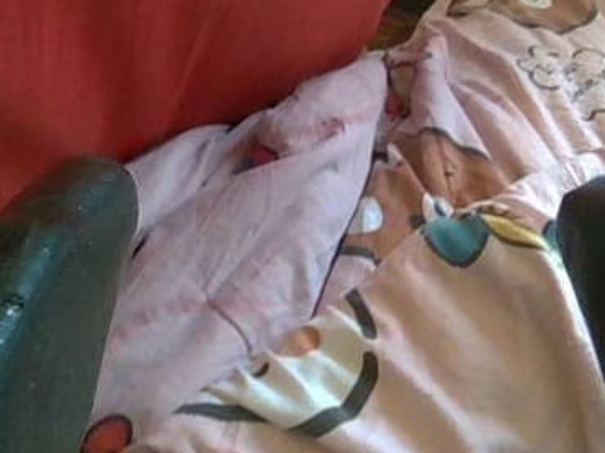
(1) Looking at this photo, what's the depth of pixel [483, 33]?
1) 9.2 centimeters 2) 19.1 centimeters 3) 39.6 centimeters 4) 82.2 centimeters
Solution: 4) 82.2 centimeters
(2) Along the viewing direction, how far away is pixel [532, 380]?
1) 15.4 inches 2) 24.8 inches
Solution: 1) 15.4 inches
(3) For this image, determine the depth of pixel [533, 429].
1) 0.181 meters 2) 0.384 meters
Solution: 2) 0.384 meters
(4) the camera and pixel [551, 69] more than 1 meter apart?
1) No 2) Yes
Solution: 1) No
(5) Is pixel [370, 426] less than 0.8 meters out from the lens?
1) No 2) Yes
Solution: 2) Yes
